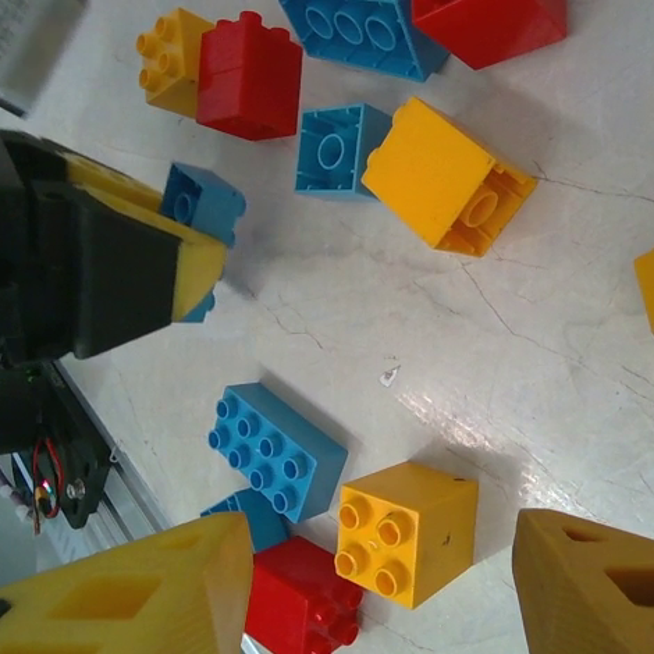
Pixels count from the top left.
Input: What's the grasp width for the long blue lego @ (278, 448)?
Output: I'd say 37 mm.
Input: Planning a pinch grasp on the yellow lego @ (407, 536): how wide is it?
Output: I'd estimate 49 mm.
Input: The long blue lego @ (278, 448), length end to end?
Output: Looks like 68 mm.
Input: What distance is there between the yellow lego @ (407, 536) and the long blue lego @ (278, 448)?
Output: 80 mm or so.
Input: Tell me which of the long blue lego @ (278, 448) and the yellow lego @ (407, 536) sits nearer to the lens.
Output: The yellow lego is closer to the camera.
